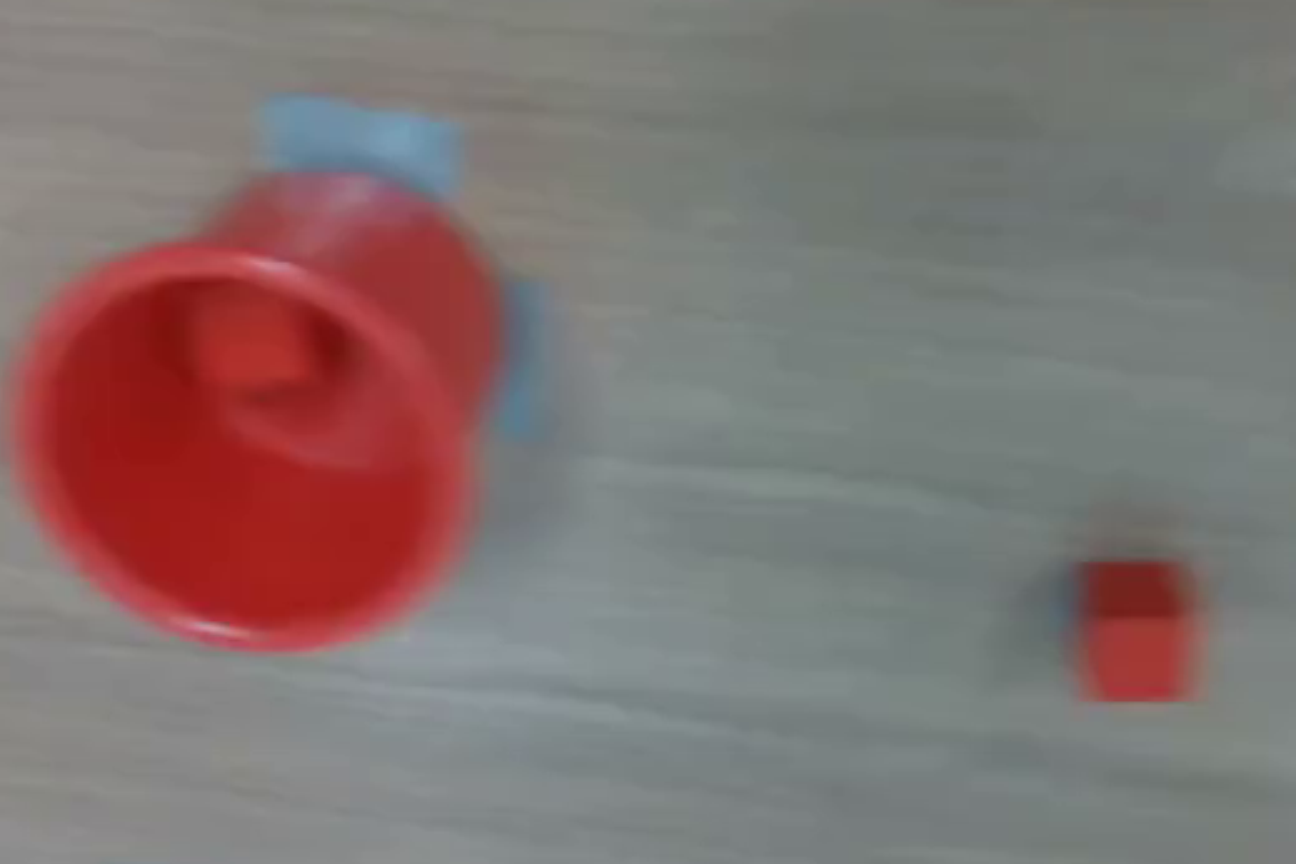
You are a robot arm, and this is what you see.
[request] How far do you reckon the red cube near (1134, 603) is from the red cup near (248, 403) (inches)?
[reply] 8.8 inches
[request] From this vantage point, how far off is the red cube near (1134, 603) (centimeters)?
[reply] 37.3 centimeters
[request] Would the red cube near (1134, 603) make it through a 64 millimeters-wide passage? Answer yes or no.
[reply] Yes
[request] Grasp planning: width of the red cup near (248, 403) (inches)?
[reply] 3.5 inches
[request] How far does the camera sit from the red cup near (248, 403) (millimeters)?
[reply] 379 millimeters
